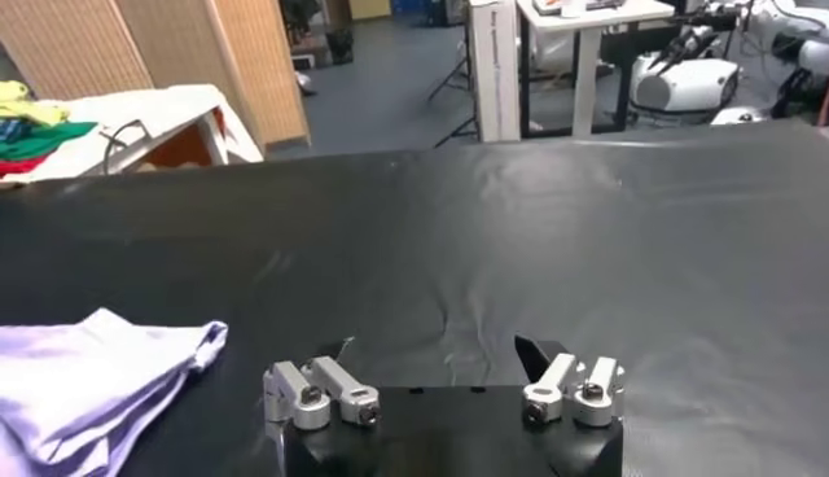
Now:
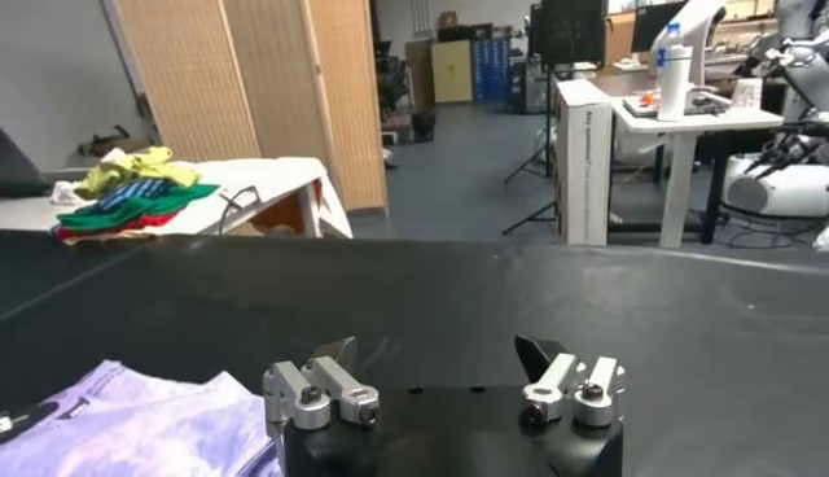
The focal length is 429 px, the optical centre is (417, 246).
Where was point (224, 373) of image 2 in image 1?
[102, 309]
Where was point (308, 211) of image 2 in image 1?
[213, 145]
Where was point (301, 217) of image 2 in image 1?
[206, 152]
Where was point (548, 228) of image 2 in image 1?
[472, 143]
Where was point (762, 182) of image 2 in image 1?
[665, 79]
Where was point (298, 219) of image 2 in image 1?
[204, 155]
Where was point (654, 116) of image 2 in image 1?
[558, 13]
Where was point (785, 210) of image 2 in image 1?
[685, 105]
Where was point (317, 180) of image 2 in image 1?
[217, 109]
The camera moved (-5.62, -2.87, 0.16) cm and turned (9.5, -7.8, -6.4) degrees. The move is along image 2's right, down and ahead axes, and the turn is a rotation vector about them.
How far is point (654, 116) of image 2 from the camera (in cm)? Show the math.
Same point in image 1: (558, 13)
Lens distortion: small
Corrected for the turn = (558, 13) rotated by (-9.5, 7.8, 6.4) degrees = (635, 107)
Shift in x = 635 - 654 = -19 px
Pixels from centre = 635 - 417 = 218 px
Depth = (focal length · move right - pixels from centre · move ahead) / shift = (429 · (-5.62) - 218 · 0.16) / (-19) = (-2410.98 - 34.88) / (-19) = -2445.86 / (-19) = 128.7 cm
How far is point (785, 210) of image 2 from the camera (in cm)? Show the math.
Same point in image 1: (685, 105)
Lens distortion: small
Corrected for the turn = (685, 105) rotated by (-9.5, 7.8, 6.4) degrees = (774, 206)
Shift in x = 774 - 785 = -11 px
Pixels from centre = 774 - 417 = 357 px
Depth = (focal length · move right - pixels from centre · move ahead) / shift = (429 · (-5.62) - 357 · 0.16) / (-11) = (-2410.98 - 57.12) / (-11) = -2468.1 / (-11) = 224.4 cm
